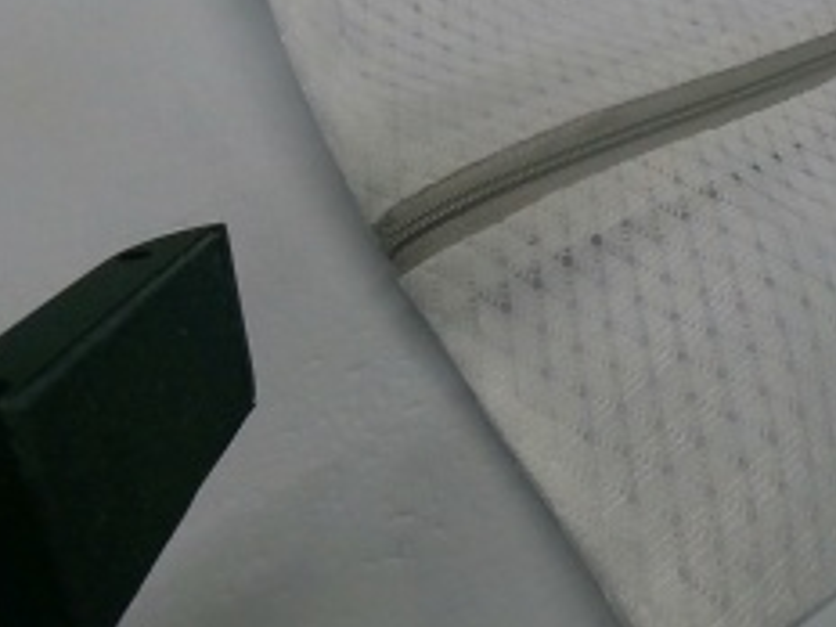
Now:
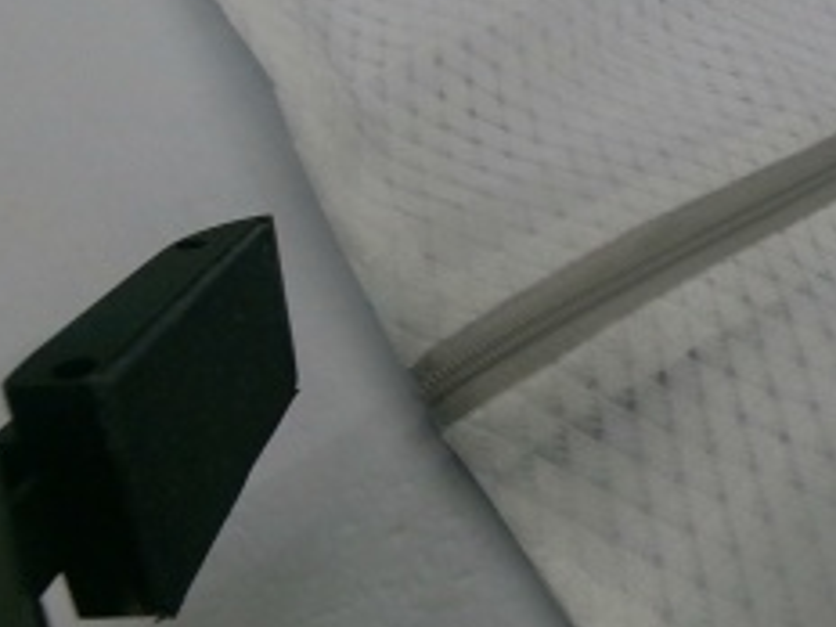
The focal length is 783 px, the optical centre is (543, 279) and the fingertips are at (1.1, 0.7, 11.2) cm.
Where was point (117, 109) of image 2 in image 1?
[123, 16]
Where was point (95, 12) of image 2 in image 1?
out of view
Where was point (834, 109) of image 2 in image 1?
[774, 33]
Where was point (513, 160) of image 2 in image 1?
[477, 62]
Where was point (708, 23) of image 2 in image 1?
out of view
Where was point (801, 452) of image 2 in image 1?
[719, 305]
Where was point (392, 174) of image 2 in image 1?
[368, 69]
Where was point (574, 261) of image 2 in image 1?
[524, 139]
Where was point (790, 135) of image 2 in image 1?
[732, 52]
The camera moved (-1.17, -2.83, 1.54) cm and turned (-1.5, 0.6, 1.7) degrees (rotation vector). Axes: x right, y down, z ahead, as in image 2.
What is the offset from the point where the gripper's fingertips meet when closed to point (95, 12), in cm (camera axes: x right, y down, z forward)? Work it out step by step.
Same point in image 1: out of view, so can't triangulate
Depth ≈ 16.5 cm
Right of the camera ≈ -9.6 cm
Down from the camera ≈ -5.7 cm
From the fingertips = (right, down, depth) − fingertips = (-9.6, -5.7, 16.5) − (1.1, 0.7, 11.2) = (-10.7, -6.4, 5.3) cm
Between the fingers? no
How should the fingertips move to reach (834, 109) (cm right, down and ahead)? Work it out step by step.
Same point in image 1: (774, 33)
Lens distortion: small
Corrected for the turn = (774, 33) rotated by (1.5, -0.6, -1.7) degrees = (759, 4)
Shift in y = 4 − 109 = -105 px
Pixels from centre = 4 − 279 = -275 px
Depth = (focal length × move down − pixels from centre × move ahead) ÷ shift = (783 × (-2.83) − (-275) × 1.54) ÷ (-105) = (-2215.89 − (-423.5)) ÷ (-105) = -1792.39 ÷ (-105) = 17.1 cm
Right of the camera = (x − centre x) × depth ÷ focal length = (834 − 543) × 17.1 ÷ 783 = 6.4 cm
Down from the camera = (y − centre y) × depth ÷ focal length = (109 − 279) × 17.1 ÷ 783 = -3.7 cm
From the fingertips = (right, down, depth) − fingertips = (6.4, -3.7, 17.1) − (1.1, 0.7, 11.2) = (5.3, -4.4, 5.9) cm
Between the fingers? no
